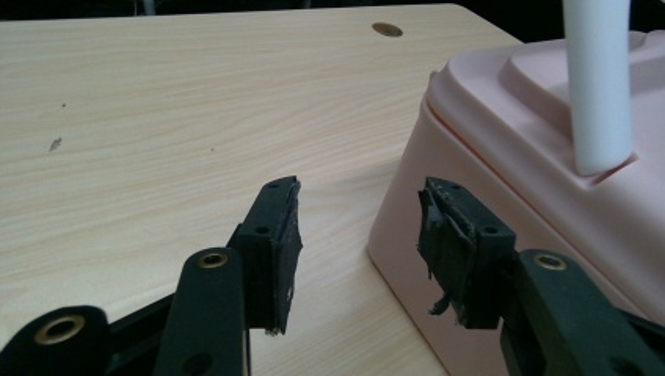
Q: distance between pixel [468, 133] and pixel [113, 201] (cm)? Just the number. 23.6
Which is closest to the camera between pixel [113, 201] and pixel [417, 353]? pixel [417, 353]
Which is closer to the camera if you compare pixel [468, 133] and pixel [427, 353]? pixel [468, 133]
what depth is pixel [352, 359] at
I need it in cm. Just the number. 19.8
what is distance of pixel [436, 144] to the camera
I need it in cm. Just the number. 15.3
Pixel [535, 199] — depth (cm)? Just the number. 12.0
